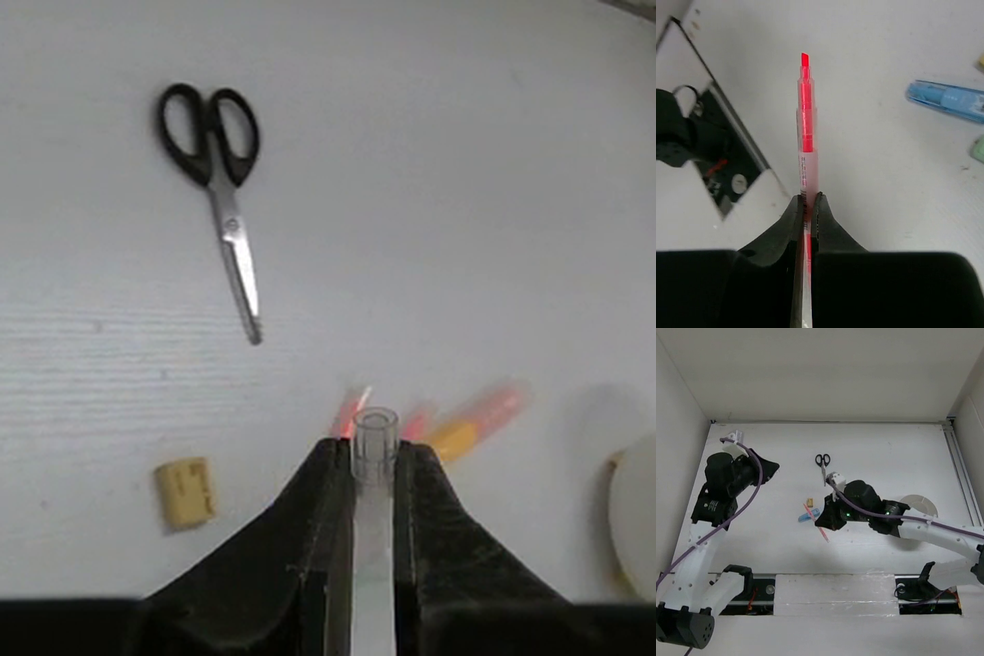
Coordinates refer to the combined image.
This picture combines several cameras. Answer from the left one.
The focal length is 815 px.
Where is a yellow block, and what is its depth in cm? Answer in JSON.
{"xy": [184, 491], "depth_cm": 40.5}
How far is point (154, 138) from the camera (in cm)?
45.8
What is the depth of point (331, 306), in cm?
50.5
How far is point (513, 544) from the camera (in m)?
0.55
